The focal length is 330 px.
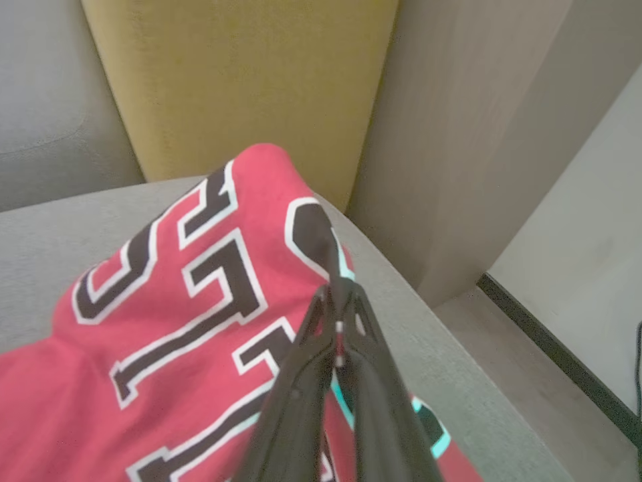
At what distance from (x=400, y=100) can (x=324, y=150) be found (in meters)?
0.131

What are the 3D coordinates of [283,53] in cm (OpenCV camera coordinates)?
(-3.8, -19.3, 35.6)

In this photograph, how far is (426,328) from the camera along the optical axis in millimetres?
214

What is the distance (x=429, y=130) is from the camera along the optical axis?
45.8cm

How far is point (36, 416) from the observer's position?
153 mm

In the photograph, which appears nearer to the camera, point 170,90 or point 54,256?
point 54,256

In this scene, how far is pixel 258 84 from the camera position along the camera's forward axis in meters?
0.367

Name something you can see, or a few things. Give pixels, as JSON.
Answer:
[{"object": "black-lettered jersey", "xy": [174, 301]}]

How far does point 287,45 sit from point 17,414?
364 millimetres

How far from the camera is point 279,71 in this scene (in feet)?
1.205

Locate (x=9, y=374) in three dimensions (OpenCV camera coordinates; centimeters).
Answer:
(-15.7, 6.7, 16.1)

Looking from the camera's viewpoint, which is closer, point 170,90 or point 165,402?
point 165,402

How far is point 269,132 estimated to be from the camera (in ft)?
1.343

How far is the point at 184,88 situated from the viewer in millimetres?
349

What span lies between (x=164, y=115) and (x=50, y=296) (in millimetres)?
249

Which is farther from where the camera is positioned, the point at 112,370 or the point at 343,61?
the point at 343,61

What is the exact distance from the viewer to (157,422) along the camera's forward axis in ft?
0.479

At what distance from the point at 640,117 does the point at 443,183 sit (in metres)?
0.316
